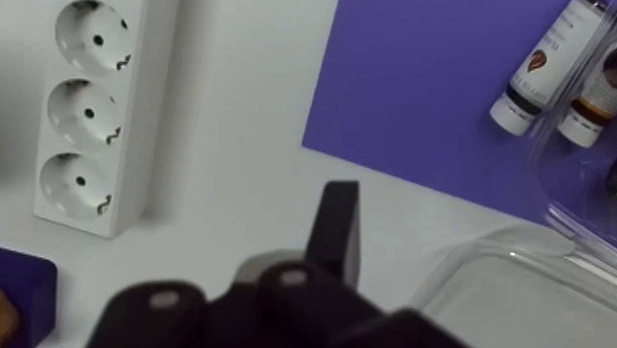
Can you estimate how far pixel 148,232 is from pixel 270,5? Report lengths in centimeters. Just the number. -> 16.3
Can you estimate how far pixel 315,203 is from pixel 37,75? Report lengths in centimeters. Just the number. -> 17.4
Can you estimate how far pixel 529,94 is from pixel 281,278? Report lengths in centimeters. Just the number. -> 25.9
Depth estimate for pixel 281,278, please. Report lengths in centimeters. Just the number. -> 11.7
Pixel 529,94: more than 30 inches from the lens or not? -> nope
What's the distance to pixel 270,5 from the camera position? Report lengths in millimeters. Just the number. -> 387
